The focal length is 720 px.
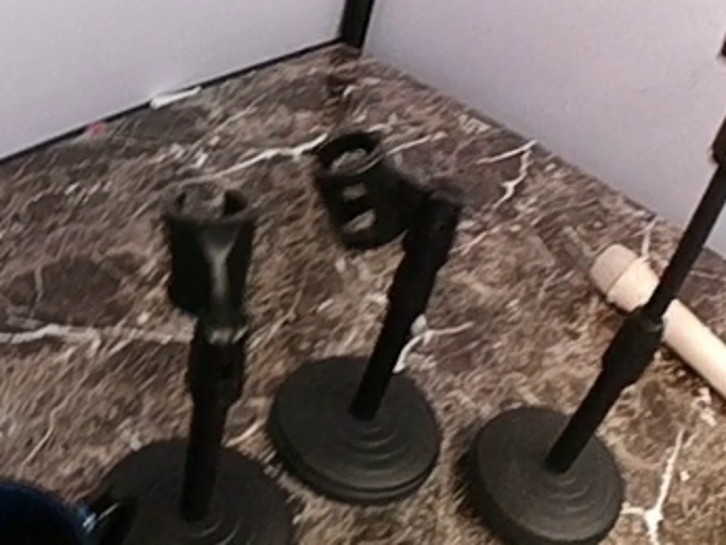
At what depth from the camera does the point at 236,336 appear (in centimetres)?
27.3

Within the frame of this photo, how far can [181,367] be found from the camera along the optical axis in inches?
18.25

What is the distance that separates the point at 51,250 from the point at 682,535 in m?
0.513

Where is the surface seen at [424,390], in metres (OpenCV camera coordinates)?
(0.044, 0.083, 0.504)

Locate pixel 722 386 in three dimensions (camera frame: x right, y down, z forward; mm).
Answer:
(313, 96, 567)

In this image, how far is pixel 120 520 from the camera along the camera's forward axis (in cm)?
31.8

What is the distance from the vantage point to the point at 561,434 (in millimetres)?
475

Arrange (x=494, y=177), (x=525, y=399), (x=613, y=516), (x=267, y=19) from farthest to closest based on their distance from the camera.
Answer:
(x=267, y=19) → (x=494, y=177) → (x=525, y=399) → (x=613, y=516)

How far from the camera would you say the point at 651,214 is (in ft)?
2.604

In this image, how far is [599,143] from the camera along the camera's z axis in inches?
34.91

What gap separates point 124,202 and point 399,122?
1.133 feet

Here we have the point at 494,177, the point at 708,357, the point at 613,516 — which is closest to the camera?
the point at 613,516

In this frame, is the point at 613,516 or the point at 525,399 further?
the point at 525,399

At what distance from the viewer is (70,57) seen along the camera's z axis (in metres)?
0.617

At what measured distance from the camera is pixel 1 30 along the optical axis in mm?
532

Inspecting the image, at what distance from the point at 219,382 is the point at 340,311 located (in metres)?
0.266

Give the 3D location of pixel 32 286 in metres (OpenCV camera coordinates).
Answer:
(-0.237, 0.010, 0.481)

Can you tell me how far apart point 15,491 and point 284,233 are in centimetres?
35.4

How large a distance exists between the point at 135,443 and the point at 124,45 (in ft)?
1.419

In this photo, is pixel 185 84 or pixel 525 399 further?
pixel 185 84

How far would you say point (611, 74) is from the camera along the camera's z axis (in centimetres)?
83.5

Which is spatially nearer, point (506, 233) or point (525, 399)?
point (525, 399)

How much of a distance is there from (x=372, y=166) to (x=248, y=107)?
0.463m
